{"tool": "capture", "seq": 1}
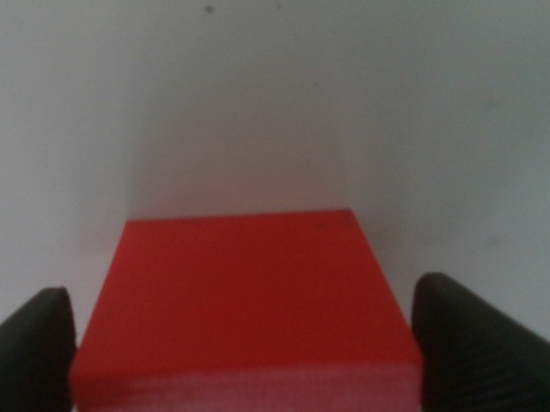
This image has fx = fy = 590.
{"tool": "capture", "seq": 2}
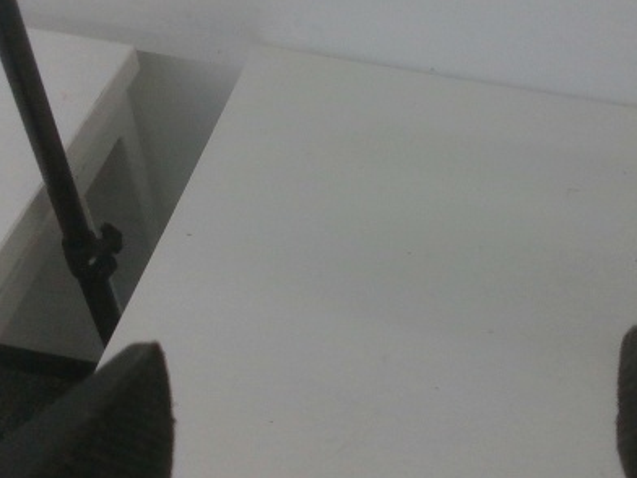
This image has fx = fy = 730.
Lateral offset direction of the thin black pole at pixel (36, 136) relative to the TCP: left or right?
Pretty sure it's left.

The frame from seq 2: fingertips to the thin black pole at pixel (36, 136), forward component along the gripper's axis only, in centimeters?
The thin black pole at pixel (36, 136) is 34.8cm ahead.

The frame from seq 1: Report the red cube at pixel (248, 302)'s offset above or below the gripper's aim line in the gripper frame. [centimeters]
Move 1.0cm up.

